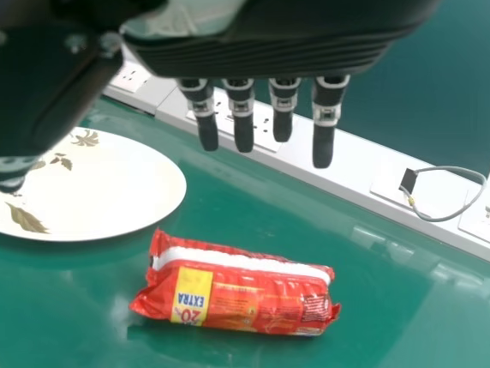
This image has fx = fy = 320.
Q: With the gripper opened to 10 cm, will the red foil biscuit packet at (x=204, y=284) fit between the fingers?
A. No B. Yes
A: B
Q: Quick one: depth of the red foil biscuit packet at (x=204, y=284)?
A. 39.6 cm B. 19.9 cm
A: B
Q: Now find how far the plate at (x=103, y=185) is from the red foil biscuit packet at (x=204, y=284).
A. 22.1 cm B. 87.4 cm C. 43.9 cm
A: A
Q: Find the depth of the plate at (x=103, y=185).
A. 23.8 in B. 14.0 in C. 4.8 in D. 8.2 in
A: B
